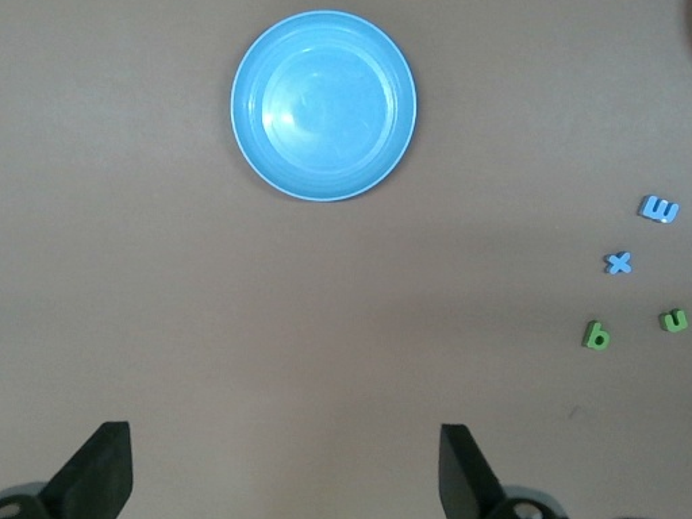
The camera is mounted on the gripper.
point (x=610, y=333) camera depth: 64.4cm
the blue plate distance to camera: 57.8cm
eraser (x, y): no eraser in view
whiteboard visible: NO
